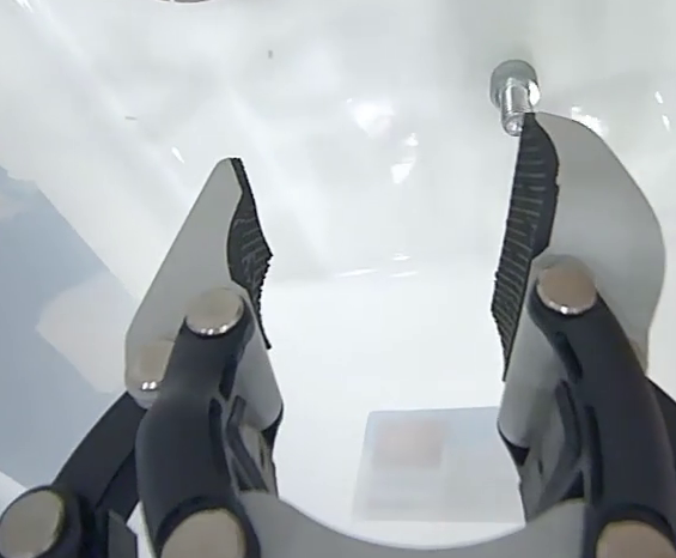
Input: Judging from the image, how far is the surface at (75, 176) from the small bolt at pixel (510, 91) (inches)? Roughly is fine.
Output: 6 in
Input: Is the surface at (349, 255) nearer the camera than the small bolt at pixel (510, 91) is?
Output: no
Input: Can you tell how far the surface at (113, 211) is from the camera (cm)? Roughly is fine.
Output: 22 cm
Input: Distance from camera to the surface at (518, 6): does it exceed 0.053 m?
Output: yes
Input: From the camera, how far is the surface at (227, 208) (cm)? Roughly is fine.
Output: 11 cm
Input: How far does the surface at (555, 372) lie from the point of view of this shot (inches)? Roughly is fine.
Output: 3 in
